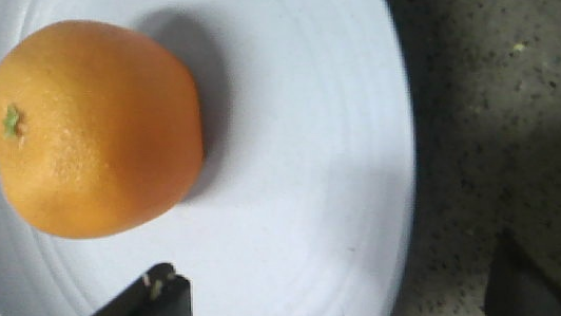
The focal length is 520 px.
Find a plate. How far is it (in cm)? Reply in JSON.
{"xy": [287, 236], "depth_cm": 19.0}
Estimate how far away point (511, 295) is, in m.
0.100
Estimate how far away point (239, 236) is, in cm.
20.2
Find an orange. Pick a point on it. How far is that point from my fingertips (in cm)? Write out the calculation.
Where the fingertips would meet: pixel (337, 297), depth ≈ 11.7 cm
Orange: pixel (97, 148), depth ≈ 15.4 cm
Forward = object depth - fingertip depth = 15.4 - 11.7 = 3.7 cm
Right of the fingertips ≈ -7.0 cm
Down from the fingertips ≈ -3.4 cm
Straight-line distance = sqrt(forward^2 + right^2 + down^2) = sqrt(3.7^2 + (-7.0)^2 + (-3.4)^2) = 8.6 cm
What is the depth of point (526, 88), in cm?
14.9
